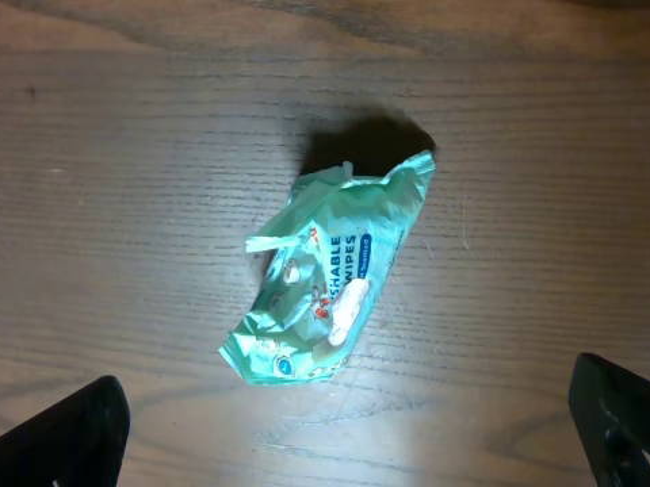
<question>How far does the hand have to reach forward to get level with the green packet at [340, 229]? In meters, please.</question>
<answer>That'd be 0.072 m.</answer>
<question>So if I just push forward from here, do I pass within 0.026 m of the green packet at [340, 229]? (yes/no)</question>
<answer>yes</answer>
